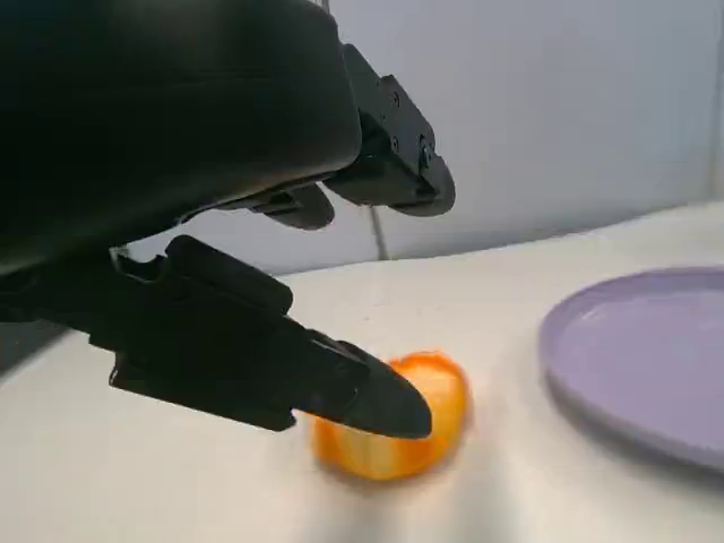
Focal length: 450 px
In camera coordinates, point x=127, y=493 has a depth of 29 cm.
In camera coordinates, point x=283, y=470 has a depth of 29 cm.
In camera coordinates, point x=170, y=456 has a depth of 32 cm.
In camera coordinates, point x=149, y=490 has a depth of 29 cm.
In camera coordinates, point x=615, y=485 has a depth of 22 cm.
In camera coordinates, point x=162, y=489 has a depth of 29 cm.
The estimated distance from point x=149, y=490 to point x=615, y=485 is 28 cm.
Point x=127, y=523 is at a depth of 27 cm.
